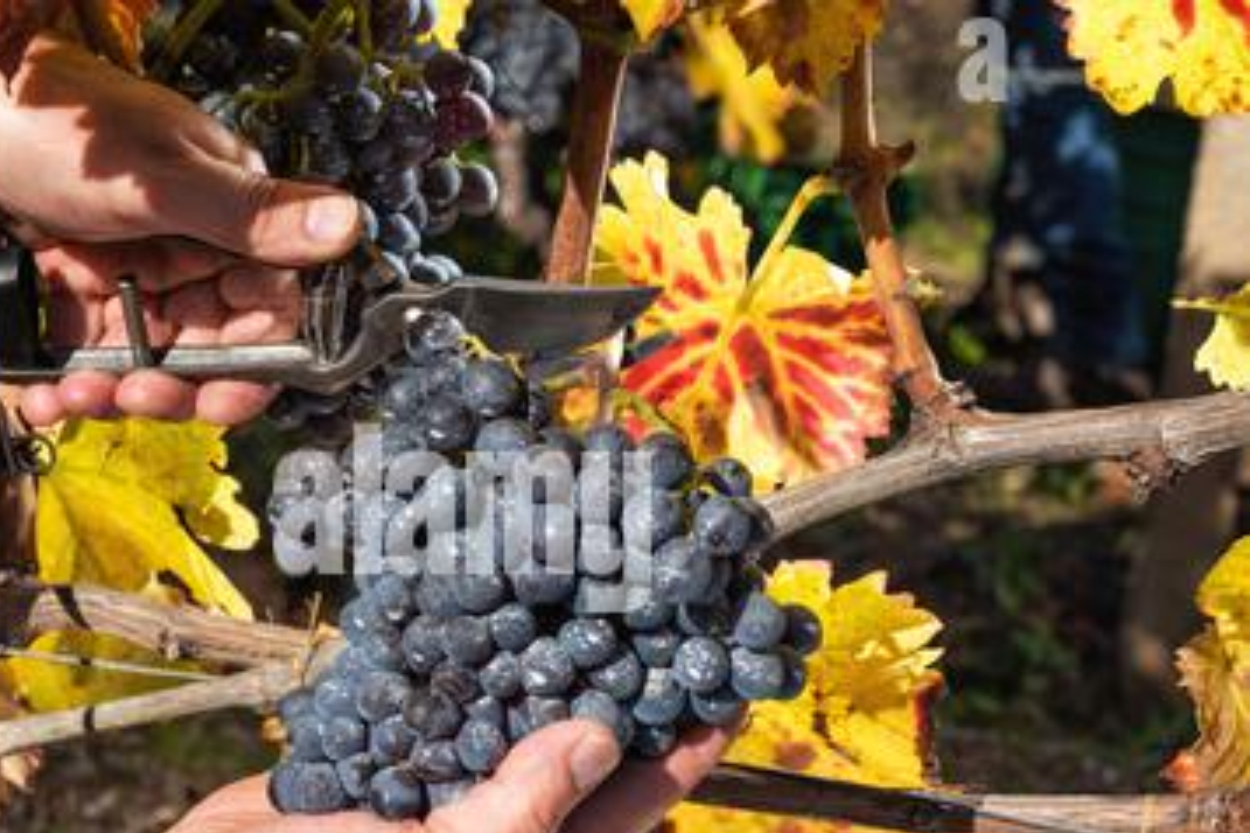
How much is the width of the bunch of grapes at (516, 589)?

Approximately 12.8 cm.

What width must the gripper clear to close on the metal blade at (544, 313)?

Approximately 2.0 cm.

The bunch of grapes at (516, 589) — depth?

Approximately 102.4 cm.

